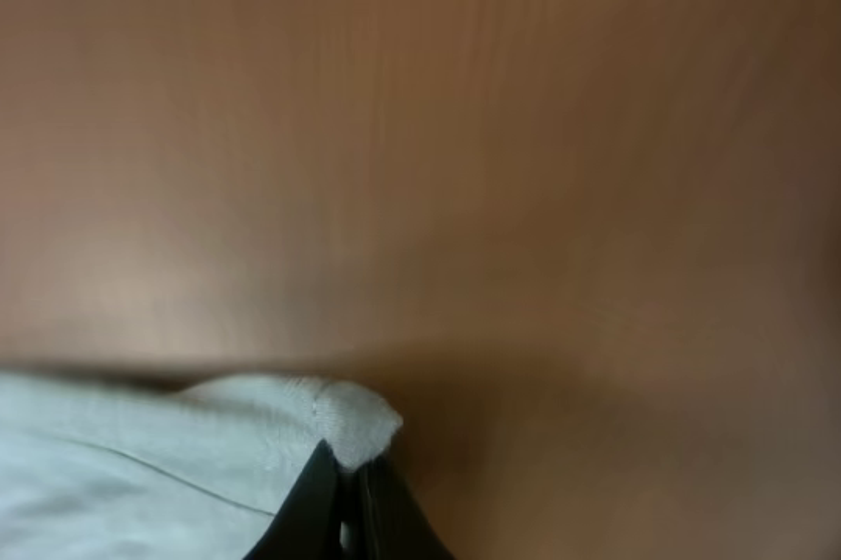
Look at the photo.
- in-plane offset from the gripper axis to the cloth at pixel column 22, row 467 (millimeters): 109 left / 55 down
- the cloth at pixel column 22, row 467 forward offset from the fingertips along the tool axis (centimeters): 5
